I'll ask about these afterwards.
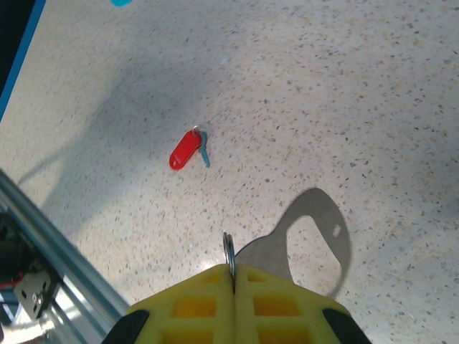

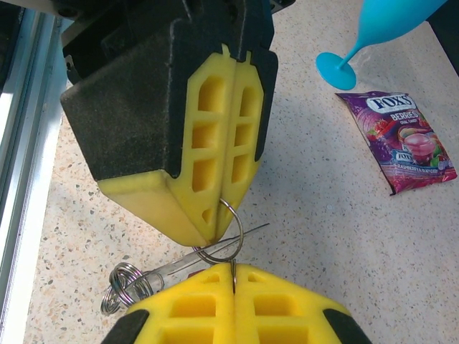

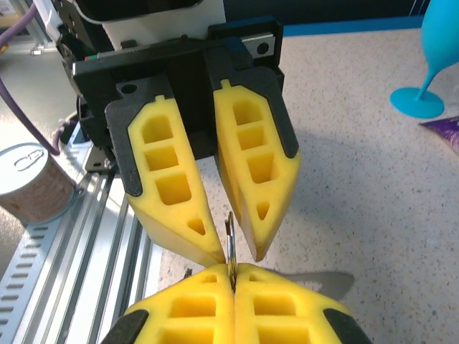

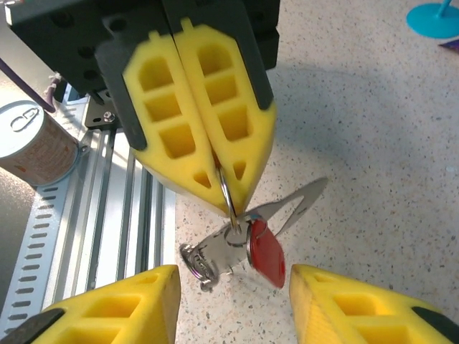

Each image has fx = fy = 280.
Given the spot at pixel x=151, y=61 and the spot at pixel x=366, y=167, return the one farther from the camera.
The spot at pixel x=366, y=167
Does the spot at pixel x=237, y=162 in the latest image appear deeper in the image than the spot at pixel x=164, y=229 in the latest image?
Nope
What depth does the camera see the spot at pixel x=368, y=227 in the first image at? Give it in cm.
20 cm
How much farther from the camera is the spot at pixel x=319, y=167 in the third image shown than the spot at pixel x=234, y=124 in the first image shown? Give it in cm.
8 cm
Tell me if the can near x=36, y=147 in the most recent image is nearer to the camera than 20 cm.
Nope
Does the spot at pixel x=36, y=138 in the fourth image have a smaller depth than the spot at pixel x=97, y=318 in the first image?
Yep
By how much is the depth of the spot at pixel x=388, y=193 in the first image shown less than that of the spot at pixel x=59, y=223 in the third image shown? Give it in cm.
13 cm
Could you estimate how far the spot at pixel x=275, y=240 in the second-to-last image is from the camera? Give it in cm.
30 cm
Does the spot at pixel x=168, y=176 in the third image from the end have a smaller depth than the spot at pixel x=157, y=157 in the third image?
Yep
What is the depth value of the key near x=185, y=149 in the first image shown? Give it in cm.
29 cm
